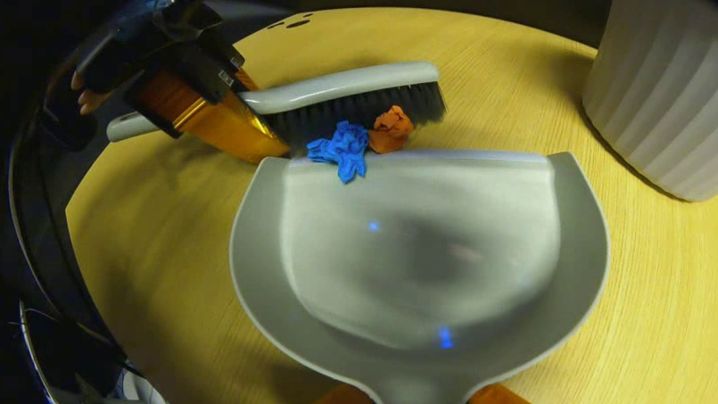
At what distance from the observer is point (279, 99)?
0.572 ft

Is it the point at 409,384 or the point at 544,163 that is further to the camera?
the point at 544,163

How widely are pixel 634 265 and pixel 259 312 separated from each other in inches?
9.59

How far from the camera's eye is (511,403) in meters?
0.073

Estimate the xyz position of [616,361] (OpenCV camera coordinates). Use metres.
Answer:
(0.156, 0.107, 0.093)

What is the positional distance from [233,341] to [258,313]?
0.059 meters

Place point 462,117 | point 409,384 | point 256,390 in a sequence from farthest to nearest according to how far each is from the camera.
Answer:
point 462,117, point 256,390, point 409,384

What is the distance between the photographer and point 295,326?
0.137 meters

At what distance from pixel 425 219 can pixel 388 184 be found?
0.036 m

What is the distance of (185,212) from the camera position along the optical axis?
22.5cm

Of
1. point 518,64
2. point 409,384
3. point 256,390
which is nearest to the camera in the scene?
point 409,384

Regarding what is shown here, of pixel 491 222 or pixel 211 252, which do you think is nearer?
pixel 491 222

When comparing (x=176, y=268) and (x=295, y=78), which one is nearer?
(x=176, y=268)

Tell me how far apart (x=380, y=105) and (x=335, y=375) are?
0.179 m

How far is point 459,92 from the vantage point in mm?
245

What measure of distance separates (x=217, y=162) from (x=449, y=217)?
0.216 meters

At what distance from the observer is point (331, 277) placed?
0.167m

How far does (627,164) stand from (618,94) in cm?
7.7

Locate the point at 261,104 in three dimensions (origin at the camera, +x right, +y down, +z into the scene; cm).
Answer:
(-6.7, -7.5, 17.5)

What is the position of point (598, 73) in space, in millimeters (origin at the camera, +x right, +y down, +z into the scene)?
(199, -149, 165)

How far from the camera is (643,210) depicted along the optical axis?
0.144 meters

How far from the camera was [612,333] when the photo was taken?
0.345 feet

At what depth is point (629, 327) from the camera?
10.3cm
